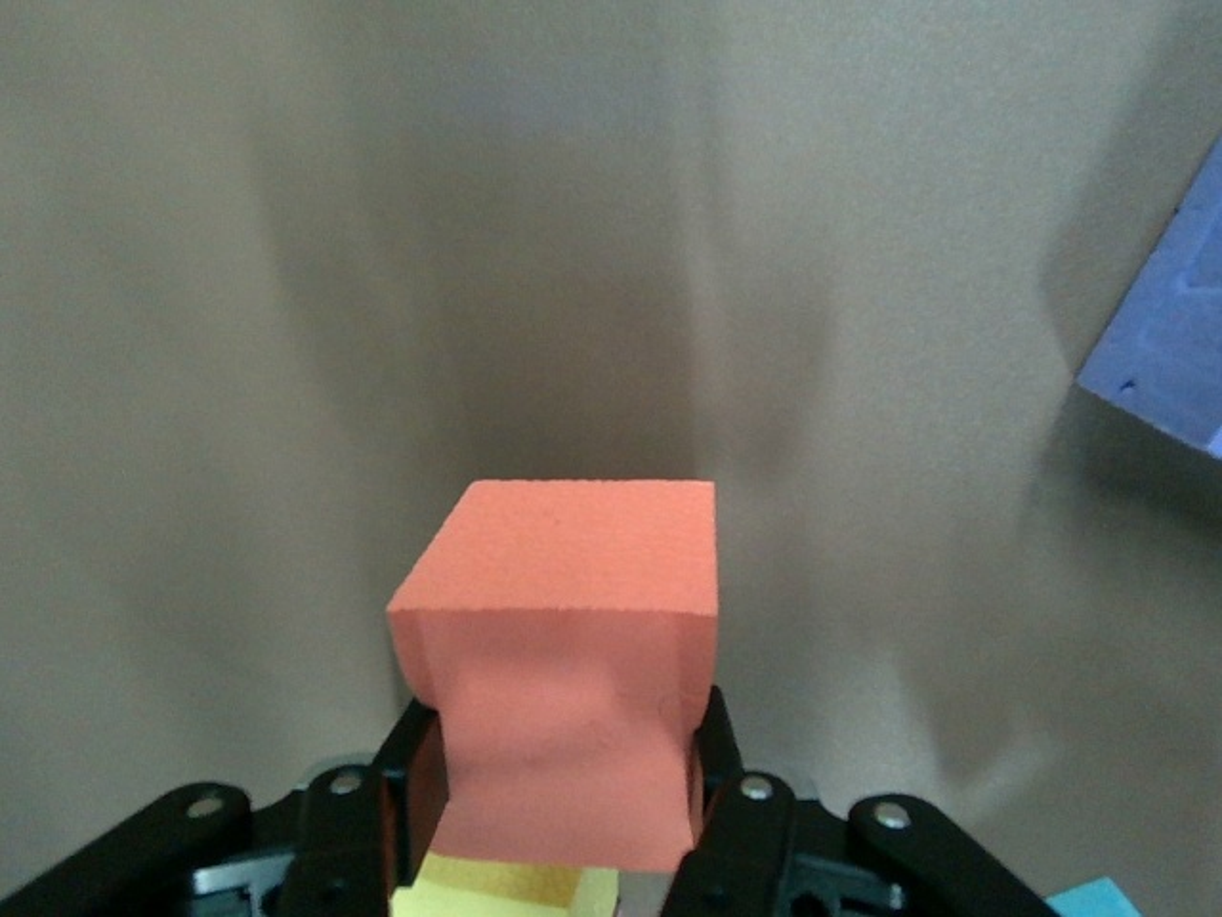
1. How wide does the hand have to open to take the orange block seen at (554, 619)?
2.2 in
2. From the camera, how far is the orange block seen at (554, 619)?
5.0 in
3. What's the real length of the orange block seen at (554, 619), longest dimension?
3.1 in
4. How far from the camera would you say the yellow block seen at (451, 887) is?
7.5 in
